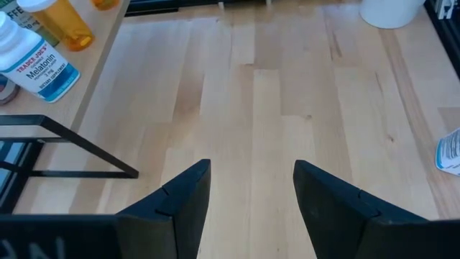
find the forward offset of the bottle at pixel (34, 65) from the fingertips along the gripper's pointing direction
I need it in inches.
roughly 5.3 inches
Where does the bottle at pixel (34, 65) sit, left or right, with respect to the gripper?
left
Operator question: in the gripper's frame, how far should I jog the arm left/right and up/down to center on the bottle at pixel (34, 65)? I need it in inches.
left: 8.0 inches, then up: 1.5 inches
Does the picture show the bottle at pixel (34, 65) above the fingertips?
yes
